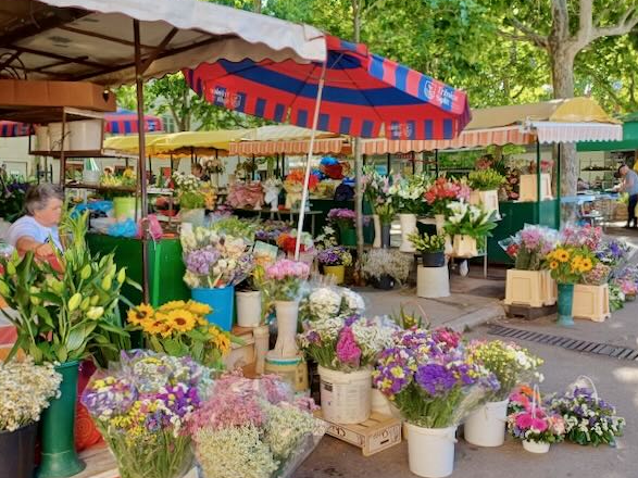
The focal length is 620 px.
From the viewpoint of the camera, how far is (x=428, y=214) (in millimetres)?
9036

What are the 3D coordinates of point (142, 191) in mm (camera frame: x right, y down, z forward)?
(-1080, -291, 3837)

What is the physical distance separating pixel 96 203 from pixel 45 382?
467 centimetres

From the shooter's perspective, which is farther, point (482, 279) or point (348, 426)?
point (482, 279)

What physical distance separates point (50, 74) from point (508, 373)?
577 cm

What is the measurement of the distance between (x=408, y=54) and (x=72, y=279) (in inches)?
386

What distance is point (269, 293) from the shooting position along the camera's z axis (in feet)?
14.9

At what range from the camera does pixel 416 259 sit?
31.8 feet

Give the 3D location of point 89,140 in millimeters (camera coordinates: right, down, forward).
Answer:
(-1796, -772, 4897)

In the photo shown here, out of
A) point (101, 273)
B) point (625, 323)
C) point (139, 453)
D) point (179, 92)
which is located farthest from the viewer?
point (179, 92)

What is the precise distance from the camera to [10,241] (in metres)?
4.09

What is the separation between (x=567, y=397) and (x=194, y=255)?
2.76 m

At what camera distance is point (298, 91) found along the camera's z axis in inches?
250

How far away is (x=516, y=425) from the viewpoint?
412 cm

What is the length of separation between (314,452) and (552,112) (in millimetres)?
7614

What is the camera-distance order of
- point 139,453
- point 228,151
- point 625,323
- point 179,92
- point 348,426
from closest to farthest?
point 139,453
point 348,426
point 625,323
point 228,151
point 179,92

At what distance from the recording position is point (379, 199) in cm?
954

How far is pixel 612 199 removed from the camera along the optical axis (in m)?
18.7

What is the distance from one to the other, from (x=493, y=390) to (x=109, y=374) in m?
2.12

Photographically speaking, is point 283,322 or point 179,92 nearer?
point 283,322

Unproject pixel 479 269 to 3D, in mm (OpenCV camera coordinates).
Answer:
(2709, 520, 10443)

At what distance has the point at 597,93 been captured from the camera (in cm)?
3041

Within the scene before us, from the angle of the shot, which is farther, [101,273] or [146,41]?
[146,41]
